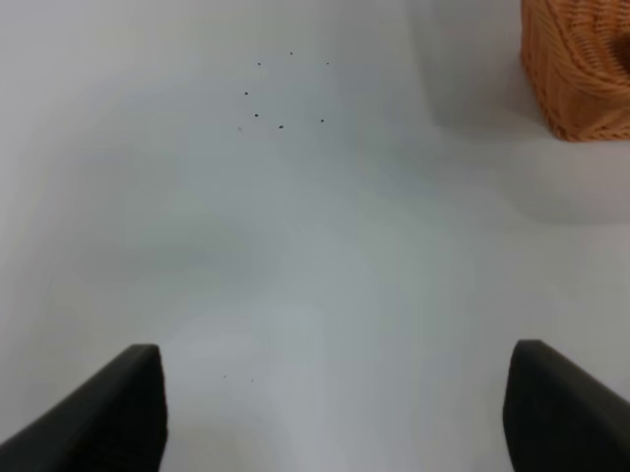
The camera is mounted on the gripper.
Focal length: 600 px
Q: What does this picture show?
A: It shows a pale, slightly shiny surface with a few small dark specks on it, part of a brown woven basket in the top right corner, and dark blurry shapes at the bottom corners.
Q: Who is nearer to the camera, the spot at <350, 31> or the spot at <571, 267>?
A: The spot at <571, 267>, by the look of it.
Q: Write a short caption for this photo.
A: A scatter of tiny dark specks on a pale surface, near a brown woven basket.
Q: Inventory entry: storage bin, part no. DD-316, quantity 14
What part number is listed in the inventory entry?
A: The part number listed is DD-316.
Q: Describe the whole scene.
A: A smooth, light grey surface fills most of the view, with soft shadows and a handful of tiny black specks toward the top. Part of a brown woven basket shows in the top right corner. Two dark, out-of-focus gripper fingers reach in from the bottom corners.
